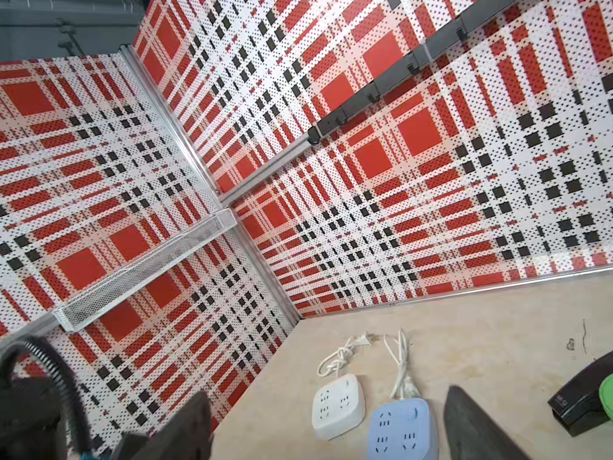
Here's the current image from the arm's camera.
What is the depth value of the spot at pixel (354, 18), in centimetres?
56.6cm.
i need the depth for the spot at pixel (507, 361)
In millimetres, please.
446mm.
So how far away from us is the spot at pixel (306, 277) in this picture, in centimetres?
98.2cm.
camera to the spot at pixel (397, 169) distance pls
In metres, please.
0.661m.
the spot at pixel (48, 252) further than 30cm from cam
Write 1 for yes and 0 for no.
1
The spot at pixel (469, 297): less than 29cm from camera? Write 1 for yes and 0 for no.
0
